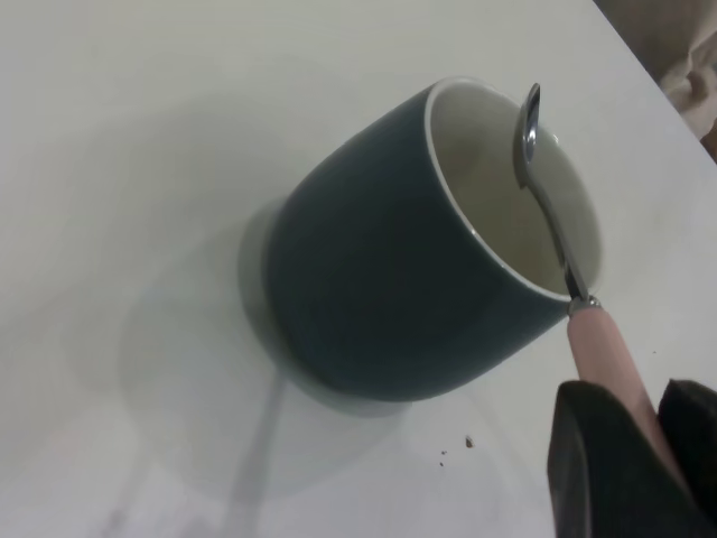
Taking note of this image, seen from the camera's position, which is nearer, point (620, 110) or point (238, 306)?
point (238, 306)

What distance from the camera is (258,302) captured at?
248mm

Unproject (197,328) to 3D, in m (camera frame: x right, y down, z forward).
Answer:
(-0.056, 0.017, 0.229)

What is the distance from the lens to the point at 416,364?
222 mm

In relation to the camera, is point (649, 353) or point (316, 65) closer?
point (316, 65)

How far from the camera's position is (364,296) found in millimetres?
217

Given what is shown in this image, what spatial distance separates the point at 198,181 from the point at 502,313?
0.414 feet

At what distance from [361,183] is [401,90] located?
0.18 metres

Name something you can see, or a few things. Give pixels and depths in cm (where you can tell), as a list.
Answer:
- grey cup (370, 291): 21.5 cm
- pink spoon (549, 213)

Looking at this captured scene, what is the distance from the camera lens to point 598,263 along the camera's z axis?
227 mm

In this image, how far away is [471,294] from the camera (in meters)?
0.20

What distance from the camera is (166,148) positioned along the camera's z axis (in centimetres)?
25.6

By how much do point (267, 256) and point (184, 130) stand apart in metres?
0.06

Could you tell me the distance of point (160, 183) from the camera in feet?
0.81

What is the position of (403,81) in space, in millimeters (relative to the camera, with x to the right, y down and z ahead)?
(21, -108, 378)

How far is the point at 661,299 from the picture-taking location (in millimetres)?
460

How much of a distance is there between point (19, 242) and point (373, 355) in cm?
11.3

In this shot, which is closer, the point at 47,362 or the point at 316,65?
the point at 47,362
